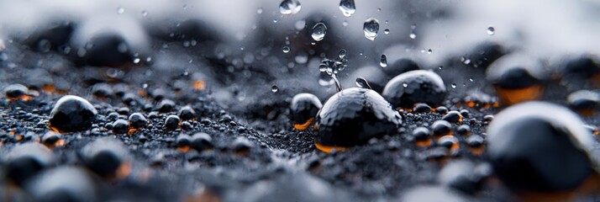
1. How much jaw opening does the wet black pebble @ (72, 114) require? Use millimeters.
11 mm
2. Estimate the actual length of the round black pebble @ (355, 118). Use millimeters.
18 mm
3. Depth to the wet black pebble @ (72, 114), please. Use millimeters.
139 mm
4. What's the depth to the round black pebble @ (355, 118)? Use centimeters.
12.8 cm
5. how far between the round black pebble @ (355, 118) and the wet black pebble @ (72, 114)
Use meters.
0.068 m
